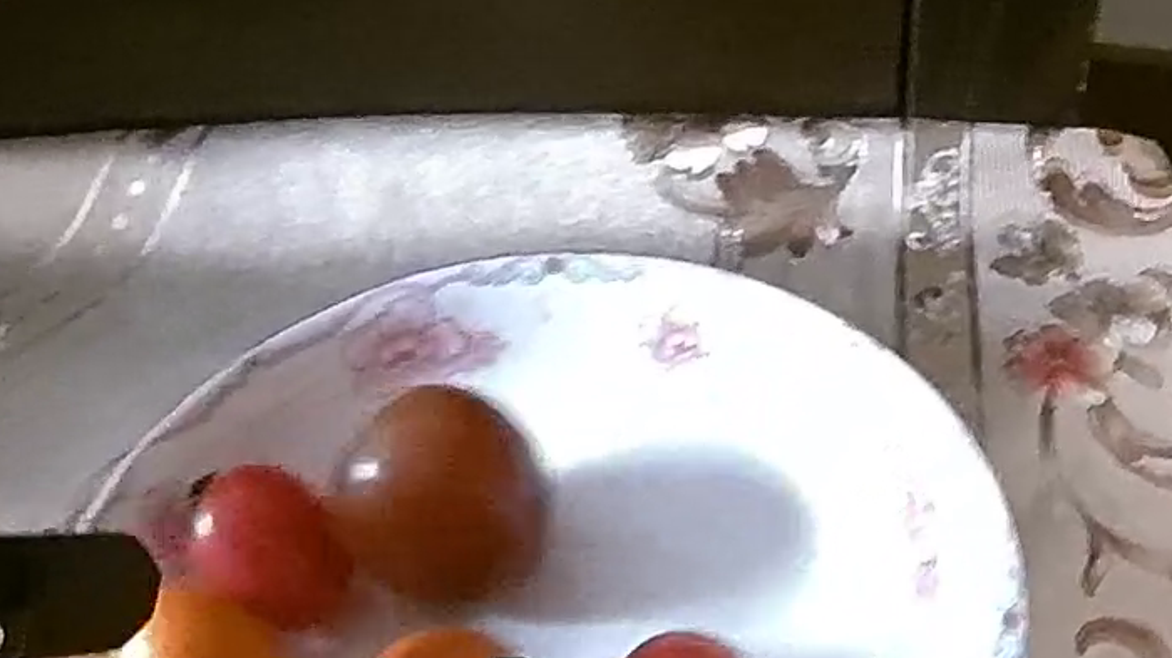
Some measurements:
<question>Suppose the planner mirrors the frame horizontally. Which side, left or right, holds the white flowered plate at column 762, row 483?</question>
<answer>left</answer>
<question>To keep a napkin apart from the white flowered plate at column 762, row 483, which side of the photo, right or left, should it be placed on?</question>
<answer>left</answer>
